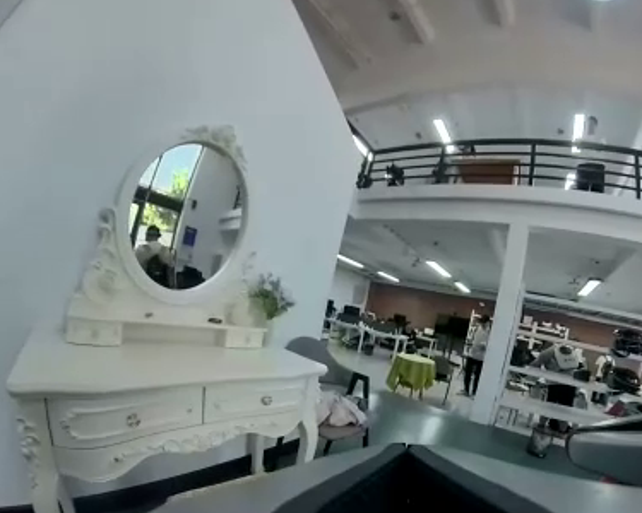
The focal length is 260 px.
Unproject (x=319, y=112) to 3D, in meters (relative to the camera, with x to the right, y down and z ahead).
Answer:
(-0.047, -0.880, 1.586)

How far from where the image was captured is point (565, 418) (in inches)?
57.58

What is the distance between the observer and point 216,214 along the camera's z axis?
47.51 inches

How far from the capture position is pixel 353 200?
434.6cm

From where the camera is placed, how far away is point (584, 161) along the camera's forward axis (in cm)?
225.6

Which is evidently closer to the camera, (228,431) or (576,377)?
(228,431)

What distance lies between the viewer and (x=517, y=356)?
2.266 metres

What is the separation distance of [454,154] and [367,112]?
2.464 metres

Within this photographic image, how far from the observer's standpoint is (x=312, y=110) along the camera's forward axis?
5.074 feet

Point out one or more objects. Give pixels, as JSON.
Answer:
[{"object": "oval mirror", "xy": [187, 216]}]

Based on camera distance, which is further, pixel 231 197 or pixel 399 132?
pixel 399 132

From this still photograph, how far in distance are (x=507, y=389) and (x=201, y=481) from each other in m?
3.462

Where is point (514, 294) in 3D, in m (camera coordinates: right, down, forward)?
(2.109, 0.347, 2.302)

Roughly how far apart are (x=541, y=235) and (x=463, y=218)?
3.425ft

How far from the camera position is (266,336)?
1267 mm

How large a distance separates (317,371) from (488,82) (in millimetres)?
5001

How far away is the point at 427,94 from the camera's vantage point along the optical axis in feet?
14.184

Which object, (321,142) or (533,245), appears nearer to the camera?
(321,142)
